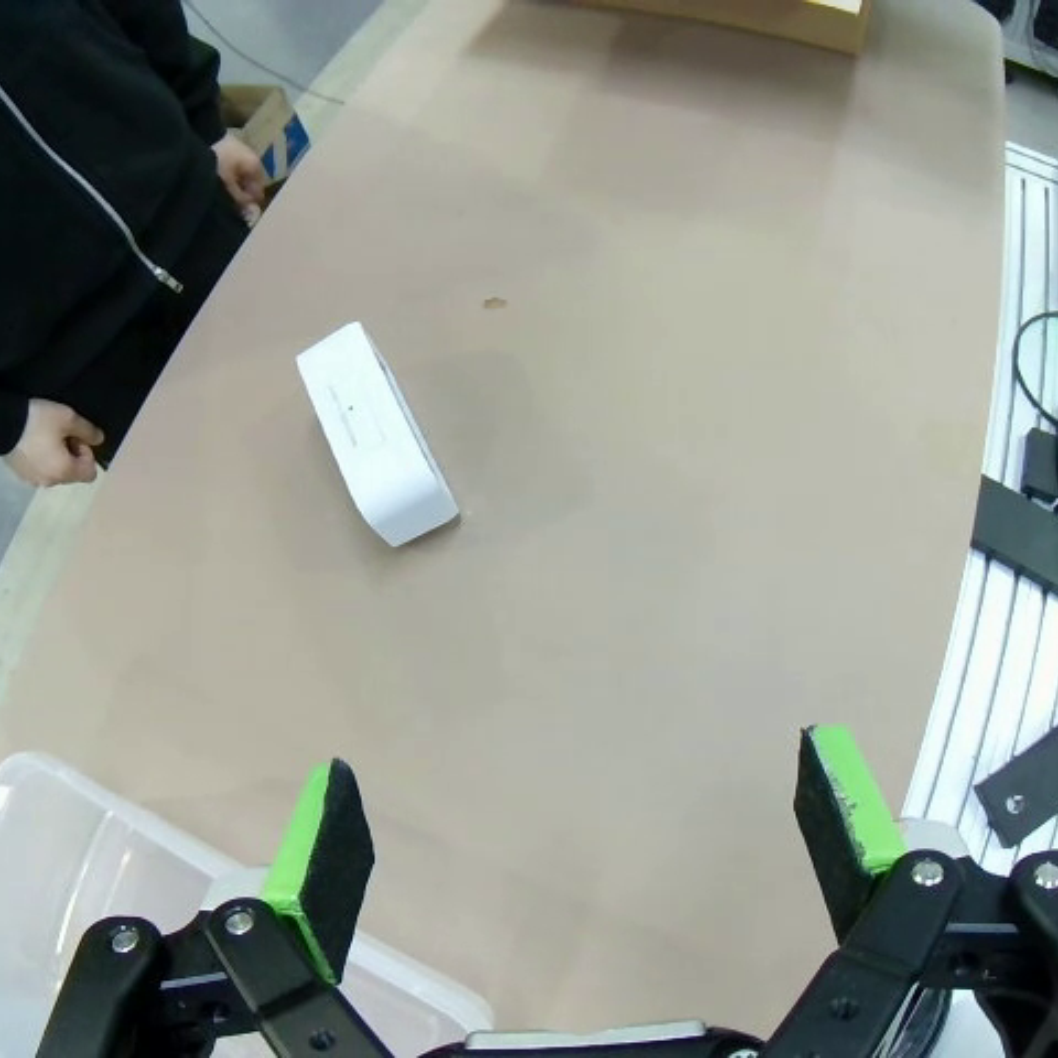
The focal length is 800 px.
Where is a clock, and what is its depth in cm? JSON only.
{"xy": [378, 433], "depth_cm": 45.3}
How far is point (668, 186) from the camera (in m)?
0.576
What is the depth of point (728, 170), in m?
0.575
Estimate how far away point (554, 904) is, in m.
0.419
